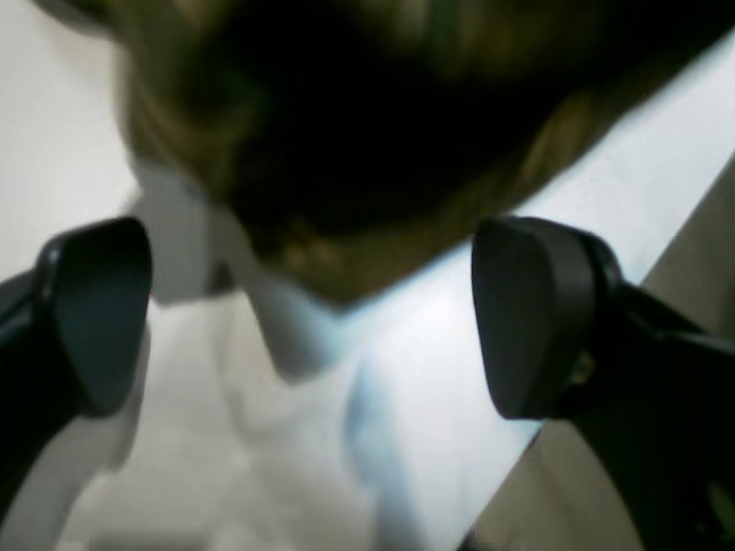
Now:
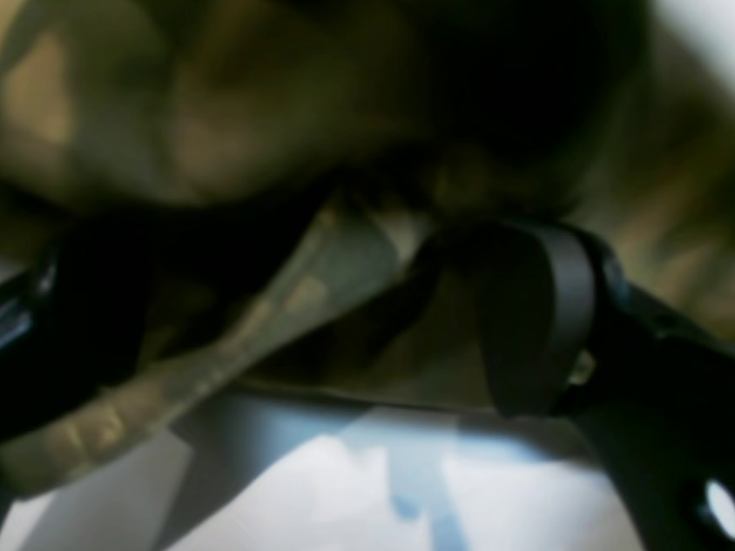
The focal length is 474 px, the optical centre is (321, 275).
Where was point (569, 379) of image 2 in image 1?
on the gripper
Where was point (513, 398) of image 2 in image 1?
on the gripper
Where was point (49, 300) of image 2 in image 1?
on the gripper
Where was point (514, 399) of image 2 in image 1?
on the gripper
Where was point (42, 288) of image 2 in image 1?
on the gripper
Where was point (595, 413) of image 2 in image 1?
on the gripper
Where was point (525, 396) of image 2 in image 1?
on the gripper
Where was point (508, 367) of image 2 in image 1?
on the gripper
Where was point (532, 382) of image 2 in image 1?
on the gripper
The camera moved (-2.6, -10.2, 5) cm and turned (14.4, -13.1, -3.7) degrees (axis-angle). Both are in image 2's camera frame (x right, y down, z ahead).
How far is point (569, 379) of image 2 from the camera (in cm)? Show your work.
Same point in image 1: it moves with the camera, so can't triangulate
Depth ≈ 7.2 cm
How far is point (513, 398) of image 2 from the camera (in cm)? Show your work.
Same point in image 1: it moves with the camera, so can't triangulate
Depth ≈ 7.6 cm
